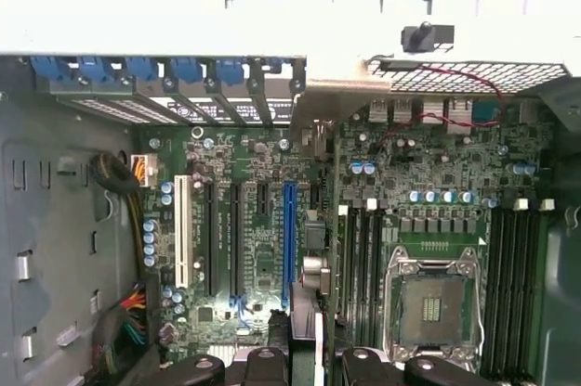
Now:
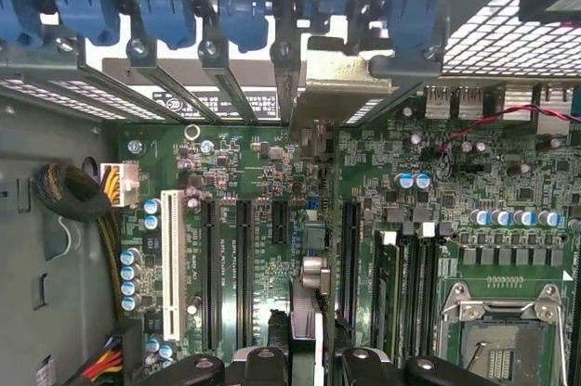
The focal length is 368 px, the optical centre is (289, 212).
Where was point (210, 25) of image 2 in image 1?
[210, 67]
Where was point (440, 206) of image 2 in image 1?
[383, 188]
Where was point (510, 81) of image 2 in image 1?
[426, 95]
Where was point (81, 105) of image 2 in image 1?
[121, 113]
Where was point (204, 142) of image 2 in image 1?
[206, 139]
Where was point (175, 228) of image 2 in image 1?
[184, 204]
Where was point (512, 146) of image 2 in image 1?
[437, 142]
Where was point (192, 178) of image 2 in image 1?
[197, 167]
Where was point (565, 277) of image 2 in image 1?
[480, 242]
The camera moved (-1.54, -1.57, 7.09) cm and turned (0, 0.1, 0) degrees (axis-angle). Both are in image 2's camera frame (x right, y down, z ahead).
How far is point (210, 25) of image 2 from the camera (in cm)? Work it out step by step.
Match in image 1: (210, 67)
Lens distortion: small
With the camera's turn undone = (210, 67) rotated by (0, -0.1, 0) degrees = (209, 67)
Disparity in y = 67 - 25 = 42 px
Pixels from centre = 67 - 212 = -145 px
Depth = (focal length * move down - pixels from centre * move ahead) / disparity = (368 * (-1.57) - (-145) * 7.09) / 42 = (-577.76 - (-1028.05)) / 42 = 450.29 / 42 = 10.7 cm
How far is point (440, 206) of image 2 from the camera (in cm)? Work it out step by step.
Match in image 1: (383, 188)
Lens distortion: small
With the camera's turn undone = (383, 188) rotated by (0, -0.1, 0) degrees = (382, 188)
Disparity in x = 382 - 440 = -58 px
Pixels from centre = 382 - 289 = 93 px
Depth = (focal length * move right - pixels from centre * move ahead) / disparity = (368 * (-1.54) - 93 * 7.09) / (-58) = (-566.72 - 659.37) / (-58) = -1226.09 / (-58) = 21.1 cm
